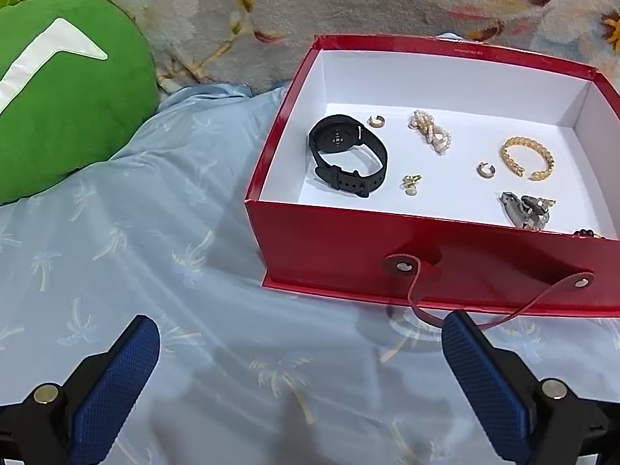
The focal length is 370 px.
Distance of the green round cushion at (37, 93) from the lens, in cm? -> 35.7 centimetres
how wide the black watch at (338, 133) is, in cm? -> 8.1 centimetres
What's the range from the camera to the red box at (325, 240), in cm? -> 21.7 centimetres
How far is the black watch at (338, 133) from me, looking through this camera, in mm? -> 336 millimetres
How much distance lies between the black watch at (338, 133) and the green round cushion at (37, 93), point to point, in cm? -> 37.1 centimetres
